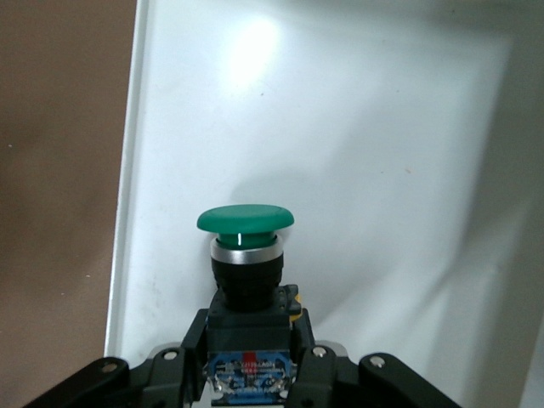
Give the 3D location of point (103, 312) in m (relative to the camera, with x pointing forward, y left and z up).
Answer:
(0.258, 0.135, -0.085)

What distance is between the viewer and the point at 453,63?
19.1 cm

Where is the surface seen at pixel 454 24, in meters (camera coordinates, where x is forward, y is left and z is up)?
(0.187, -0.104, 0.104)

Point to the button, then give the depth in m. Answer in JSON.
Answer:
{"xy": [246, 255], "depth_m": 0.125}

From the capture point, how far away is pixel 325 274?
20.9cm

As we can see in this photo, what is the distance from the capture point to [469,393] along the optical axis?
0.222 meters

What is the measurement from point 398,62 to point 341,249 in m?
0.117

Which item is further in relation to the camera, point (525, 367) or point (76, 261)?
point (76, 261)

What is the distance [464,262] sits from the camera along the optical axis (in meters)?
0.209

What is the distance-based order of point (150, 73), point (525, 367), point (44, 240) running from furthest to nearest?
1. point (44, 240)
2. point (525, 367)
3. point (150, 73)

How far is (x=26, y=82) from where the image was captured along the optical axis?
0.761 ft

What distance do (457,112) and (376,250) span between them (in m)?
0.096

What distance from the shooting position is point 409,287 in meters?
0.211

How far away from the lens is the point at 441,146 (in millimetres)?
198

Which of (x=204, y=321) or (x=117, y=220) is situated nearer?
(x=204, y=321)

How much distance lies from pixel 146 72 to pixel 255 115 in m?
0.067

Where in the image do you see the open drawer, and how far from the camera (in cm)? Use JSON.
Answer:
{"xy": [382, 170], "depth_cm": 20.0}

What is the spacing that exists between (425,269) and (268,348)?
0.130 m

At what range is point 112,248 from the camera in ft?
0.823
